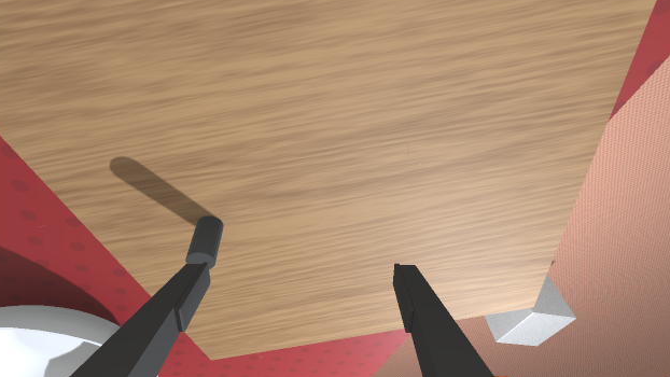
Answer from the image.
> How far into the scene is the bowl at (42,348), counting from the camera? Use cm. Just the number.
31.3
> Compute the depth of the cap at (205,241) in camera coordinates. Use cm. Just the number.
21.4
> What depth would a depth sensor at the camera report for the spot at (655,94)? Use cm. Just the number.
129.2
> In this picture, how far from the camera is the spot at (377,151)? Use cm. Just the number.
20.9
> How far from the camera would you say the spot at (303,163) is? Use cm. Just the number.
21.0
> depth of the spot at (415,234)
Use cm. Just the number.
26.1
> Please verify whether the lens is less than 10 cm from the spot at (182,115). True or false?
False.
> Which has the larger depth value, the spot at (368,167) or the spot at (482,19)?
spot at (368,167)
